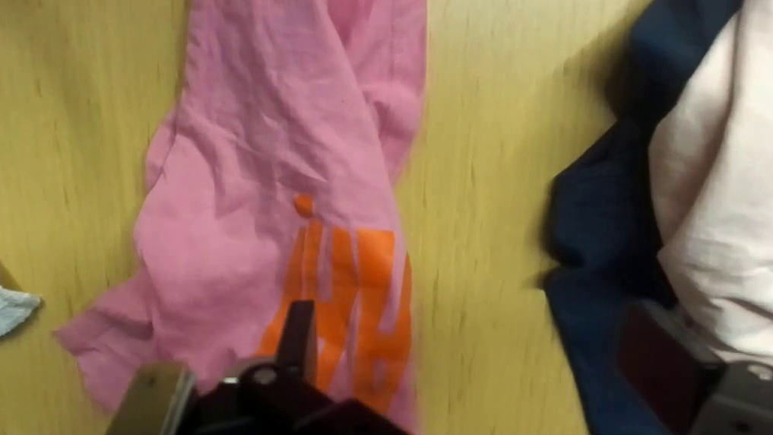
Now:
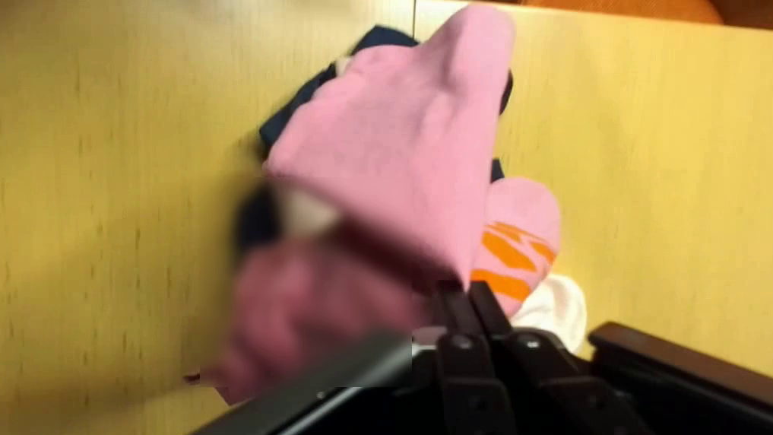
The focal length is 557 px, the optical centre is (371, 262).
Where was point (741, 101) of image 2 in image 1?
out of view
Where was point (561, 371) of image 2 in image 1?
on the gripper
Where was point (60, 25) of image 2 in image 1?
out of view
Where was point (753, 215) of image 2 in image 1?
out of view
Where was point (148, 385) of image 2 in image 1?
out of view
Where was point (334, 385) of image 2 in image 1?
on the gripper
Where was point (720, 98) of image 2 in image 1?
out of view
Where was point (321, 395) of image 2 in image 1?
on the gripper
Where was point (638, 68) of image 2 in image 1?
out of view
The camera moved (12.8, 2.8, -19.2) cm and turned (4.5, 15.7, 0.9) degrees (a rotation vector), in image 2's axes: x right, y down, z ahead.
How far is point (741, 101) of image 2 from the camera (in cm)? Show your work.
In image 1: out of view, so can't triangulate
Depth ≈ 61.5 cm
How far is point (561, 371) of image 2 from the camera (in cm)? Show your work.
In image 1: it moves with the camera, so can't triangulate
Depth ≈ 11.4 cm
